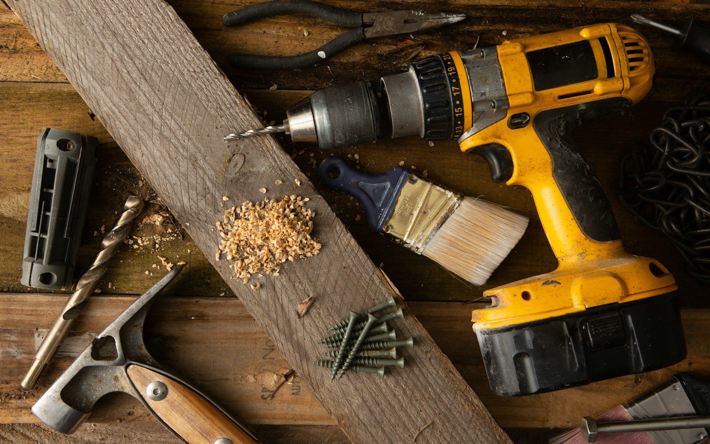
Sanity check: how long is the green deck screw at (378, 321) really? 5.1 cm.
Does the black plastic tool at (57, 208) measure less than 8 cm from side to side? Yes.
Edge to edge, how wide is the twist drill bit at (81, 291)? 1.0 cm.
Measure longest side of the black plastic tool at (57, 208). 11.2 cm.
How wide does the hand have to open to take the paint brush at (431, 217)? 5.2 cm.
What is the depth value of the green deck screw at (378, 321)? 39.9 cm.
how long is the drill battery pack at (583, 346) actually, not in the image 12.8 cm.
Give me the longest visible dimension of the paint brush at (431, 217). 15.4 cm.
